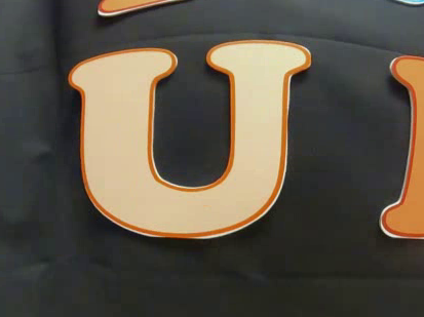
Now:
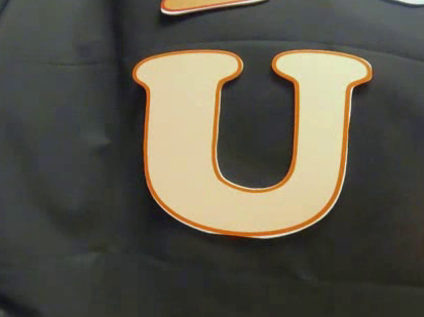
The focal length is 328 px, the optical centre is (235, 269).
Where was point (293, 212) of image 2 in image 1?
[234, 209]
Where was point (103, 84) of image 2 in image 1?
[43, 91]
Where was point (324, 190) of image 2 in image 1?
[266, 184]
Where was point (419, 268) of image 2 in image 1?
[375, 259]
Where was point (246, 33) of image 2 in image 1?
[183, 28]
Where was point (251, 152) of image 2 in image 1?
[189, 150]
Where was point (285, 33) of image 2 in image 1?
[222, 26]
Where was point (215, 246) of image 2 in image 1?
[161, 250]
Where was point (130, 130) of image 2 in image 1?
[68, 136]
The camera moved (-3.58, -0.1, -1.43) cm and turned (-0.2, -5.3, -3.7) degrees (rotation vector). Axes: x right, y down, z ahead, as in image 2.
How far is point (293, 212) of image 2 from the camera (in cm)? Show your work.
Same point in image 1: (234, 209)
Lens distortion: too large to triangulate
Estimated depth ~ 46.4 cm
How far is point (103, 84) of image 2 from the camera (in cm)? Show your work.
Same point in image 1: (43, 91)
Lens distortion: too large to triangulate
Estimated depth ~ 42.8 cm
